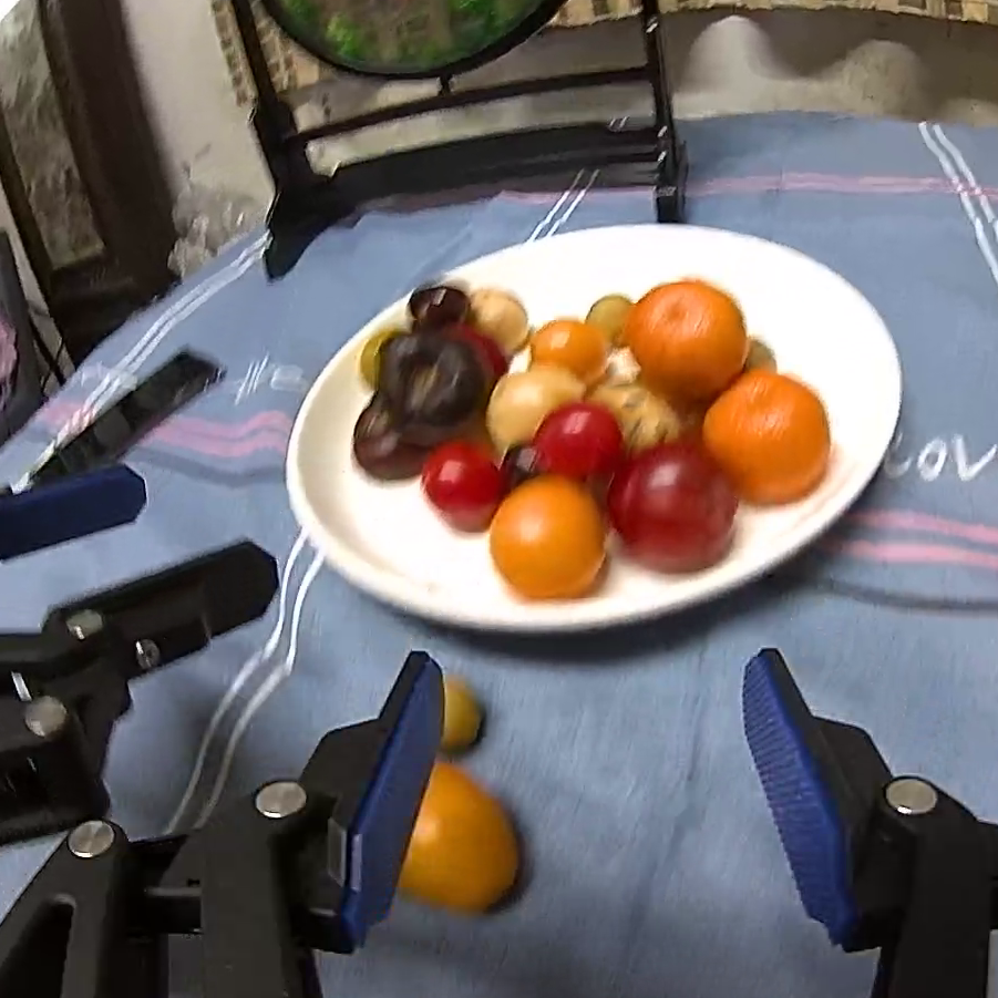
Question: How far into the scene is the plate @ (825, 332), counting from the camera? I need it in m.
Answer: 0.281 meters

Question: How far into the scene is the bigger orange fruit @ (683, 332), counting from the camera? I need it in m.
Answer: 0.225 meters

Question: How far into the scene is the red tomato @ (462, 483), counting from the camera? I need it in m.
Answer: 0.241 meters

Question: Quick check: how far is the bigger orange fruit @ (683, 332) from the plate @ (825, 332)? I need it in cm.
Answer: 9.1 centimeters

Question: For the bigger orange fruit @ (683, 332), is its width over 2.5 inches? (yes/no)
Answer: No

